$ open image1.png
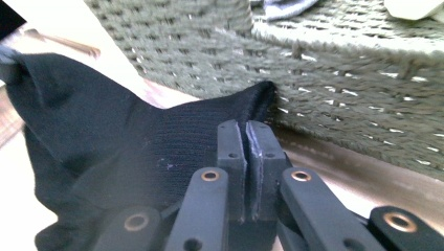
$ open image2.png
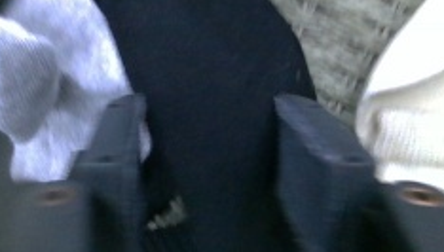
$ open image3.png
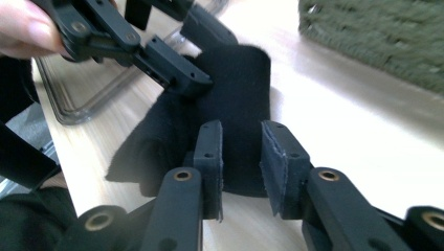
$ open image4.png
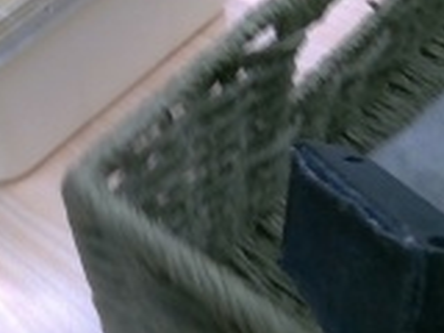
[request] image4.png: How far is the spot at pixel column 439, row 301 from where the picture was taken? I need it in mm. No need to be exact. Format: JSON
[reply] {"answer_mm": 78}
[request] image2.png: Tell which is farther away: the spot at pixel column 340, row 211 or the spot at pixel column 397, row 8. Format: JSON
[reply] {"answer": "spot at pixel column 397, row 8"}
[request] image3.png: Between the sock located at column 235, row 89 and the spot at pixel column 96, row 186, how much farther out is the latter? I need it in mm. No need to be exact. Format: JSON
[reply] {"answer_mm": 50}
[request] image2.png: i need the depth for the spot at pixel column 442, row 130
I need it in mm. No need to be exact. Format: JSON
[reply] {"answer_mm": 136}
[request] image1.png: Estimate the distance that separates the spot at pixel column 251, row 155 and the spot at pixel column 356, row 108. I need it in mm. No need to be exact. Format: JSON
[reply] {"answer_mm": 59}
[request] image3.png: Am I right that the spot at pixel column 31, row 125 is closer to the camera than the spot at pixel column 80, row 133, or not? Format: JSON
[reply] {"answer": false}
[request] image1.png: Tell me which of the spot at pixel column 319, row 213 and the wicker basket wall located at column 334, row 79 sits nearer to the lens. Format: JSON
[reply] {"answer": "spot at pixel column 319, row 213"}
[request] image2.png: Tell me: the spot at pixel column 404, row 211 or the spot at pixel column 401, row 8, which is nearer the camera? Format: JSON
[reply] {"answer": "spot at pixel column 404, row 211"}
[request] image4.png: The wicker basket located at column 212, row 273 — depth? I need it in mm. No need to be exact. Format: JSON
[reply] {"answer_mm": 119}
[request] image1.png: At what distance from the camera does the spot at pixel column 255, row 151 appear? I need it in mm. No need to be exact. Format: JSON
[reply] {"answer_mm": 83}
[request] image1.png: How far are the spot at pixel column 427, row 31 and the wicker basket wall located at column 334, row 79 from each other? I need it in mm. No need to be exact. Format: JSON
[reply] {"answer_mm": 120}
